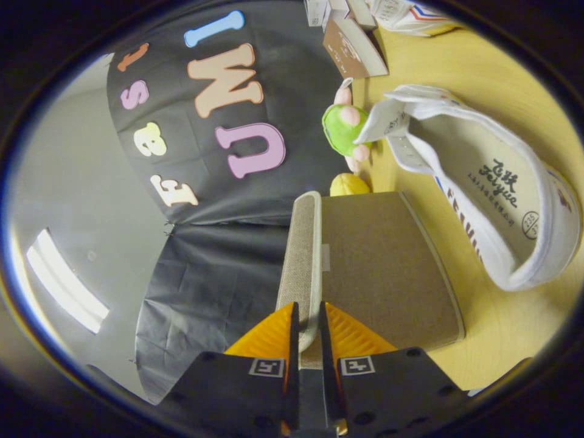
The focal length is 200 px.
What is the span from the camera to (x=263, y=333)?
9.2cm

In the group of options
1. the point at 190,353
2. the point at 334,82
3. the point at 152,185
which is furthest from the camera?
the point at 152,185

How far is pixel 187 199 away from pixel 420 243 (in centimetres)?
136.1

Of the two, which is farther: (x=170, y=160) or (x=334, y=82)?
(x=170, y=160)

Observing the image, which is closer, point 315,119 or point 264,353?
point 264,353

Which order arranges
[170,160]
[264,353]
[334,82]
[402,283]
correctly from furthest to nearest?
[170,160], [334,82], [402,283], [264,353]

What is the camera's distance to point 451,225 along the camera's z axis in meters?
0.156

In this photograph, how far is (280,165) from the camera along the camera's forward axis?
0.939 m

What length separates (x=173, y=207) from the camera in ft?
4.329

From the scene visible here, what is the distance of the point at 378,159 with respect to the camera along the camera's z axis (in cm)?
39.8

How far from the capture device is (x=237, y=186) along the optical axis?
1.077 meters

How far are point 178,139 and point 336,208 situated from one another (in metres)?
1.038

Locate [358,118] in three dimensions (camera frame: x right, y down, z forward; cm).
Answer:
(12.1, -22.2, 31.9)

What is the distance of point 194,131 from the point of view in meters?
0.831

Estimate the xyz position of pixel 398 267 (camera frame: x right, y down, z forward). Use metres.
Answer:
(0.097, 0.051, 0.161)

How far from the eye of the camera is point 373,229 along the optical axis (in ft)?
0.681

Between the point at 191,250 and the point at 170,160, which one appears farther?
the point at 191,250

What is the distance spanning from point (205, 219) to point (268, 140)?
82.6 centimetres

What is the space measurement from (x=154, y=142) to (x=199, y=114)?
391 mm

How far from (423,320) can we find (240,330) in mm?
914

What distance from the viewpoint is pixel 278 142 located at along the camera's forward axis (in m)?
0.844

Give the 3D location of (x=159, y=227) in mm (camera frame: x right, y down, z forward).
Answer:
(-1187, 74, 1491)

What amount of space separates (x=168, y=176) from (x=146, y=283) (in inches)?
35.57
